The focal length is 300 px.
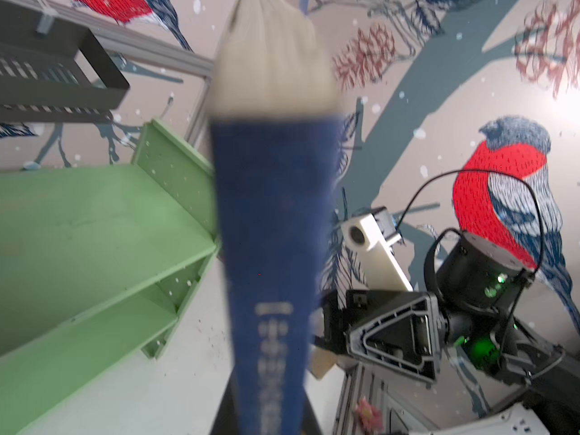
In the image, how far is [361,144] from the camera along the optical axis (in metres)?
0.711

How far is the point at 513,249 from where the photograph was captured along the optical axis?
66.9 centimetres

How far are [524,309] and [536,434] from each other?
0.285 metres

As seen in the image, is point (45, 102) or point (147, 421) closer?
point (45, 102)

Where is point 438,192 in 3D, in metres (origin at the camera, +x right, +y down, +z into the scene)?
(0.315, -0.052, 0.683)

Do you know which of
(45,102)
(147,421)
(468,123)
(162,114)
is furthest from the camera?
(162,114)

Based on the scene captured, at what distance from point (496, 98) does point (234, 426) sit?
2.346 feet

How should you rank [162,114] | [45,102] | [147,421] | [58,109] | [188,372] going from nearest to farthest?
[45,102], [58,109], [147,421], [188,372], [162,114]

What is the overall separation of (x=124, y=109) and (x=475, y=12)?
718 millimetres

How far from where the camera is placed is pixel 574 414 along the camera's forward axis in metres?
0.431

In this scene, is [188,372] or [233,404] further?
[188,372]

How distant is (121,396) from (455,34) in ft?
2.759

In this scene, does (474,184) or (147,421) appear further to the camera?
(474,184)

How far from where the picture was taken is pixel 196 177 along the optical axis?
0.426 m

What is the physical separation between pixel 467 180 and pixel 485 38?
0.251 meters

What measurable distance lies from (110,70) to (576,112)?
776mm

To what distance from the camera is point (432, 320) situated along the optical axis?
269mm

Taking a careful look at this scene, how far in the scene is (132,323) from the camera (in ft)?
1.416

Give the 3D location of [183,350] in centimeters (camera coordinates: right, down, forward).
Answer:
(-21.2, 24.2, 59.1)

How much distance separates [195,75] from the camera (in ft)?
2.436

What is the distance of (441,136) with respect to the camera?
65.2 cm

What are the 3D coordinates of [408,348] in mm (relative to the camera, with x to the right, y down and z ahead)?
(97, 101, 268)

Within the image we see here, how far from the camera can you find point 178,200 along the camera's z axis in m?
0.452
